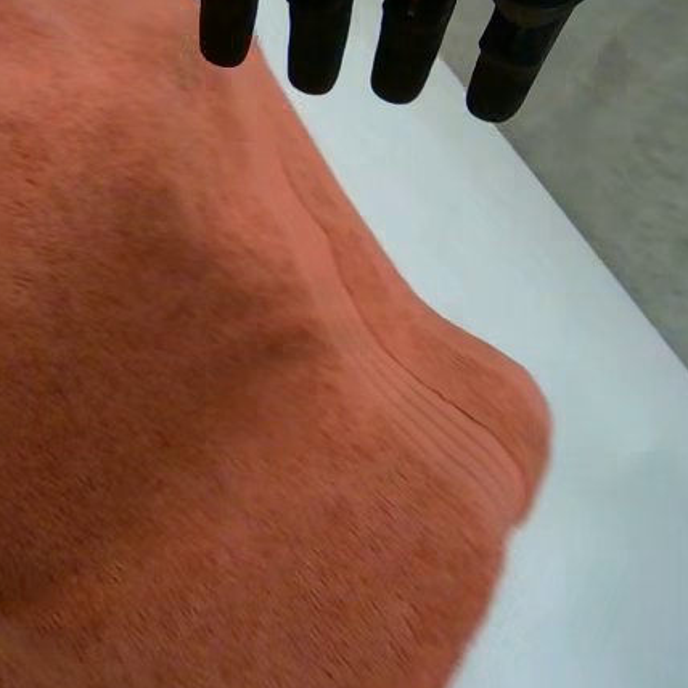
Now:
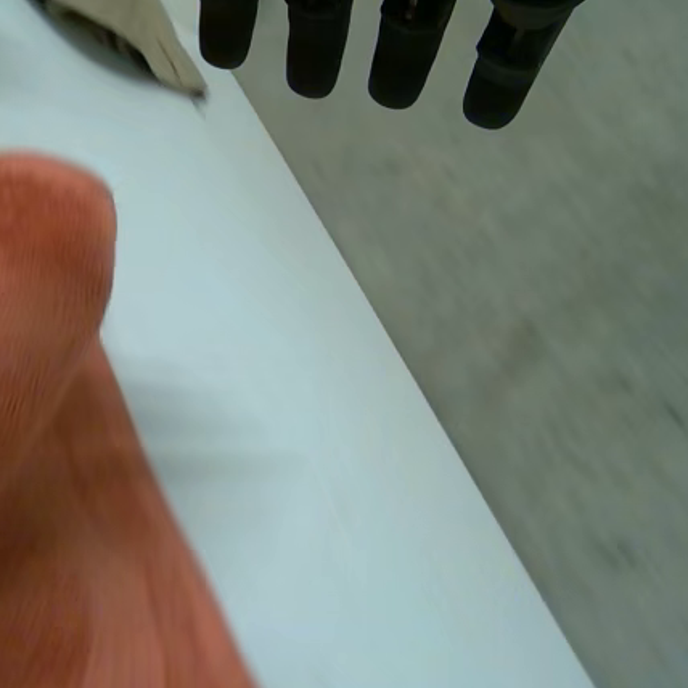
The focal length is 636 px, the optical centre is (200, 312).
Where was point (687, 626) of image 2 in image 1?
out of view
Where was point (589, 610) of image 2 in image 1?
[679, 303]
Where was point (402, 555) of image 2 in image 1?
[507, 253]
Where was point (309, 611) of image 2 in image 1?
[439, 278]
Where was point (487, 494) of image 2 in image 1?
[577, 220]
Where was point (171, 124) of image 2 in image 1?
out of view
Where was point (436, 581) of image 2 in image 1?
[539, 274]
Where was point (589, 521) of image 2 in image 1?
[679, 224]
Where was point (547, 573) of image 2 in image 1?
[638, 279]
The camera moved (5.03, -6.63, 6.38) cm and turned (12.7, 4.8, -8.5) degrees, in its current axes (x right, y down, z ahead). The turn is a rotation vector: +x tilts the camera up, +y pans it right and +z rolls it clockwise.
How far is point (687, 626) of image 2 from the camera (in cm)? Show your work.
Same point in image 1: out of view, so can't triangulate
Depth ~ 47.4 cm
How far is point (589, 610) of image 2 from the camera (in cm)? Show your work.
Same point in image 1: (679, 303)
Lens distortion: too large to triangulate
Depth ~ 51.7 cm
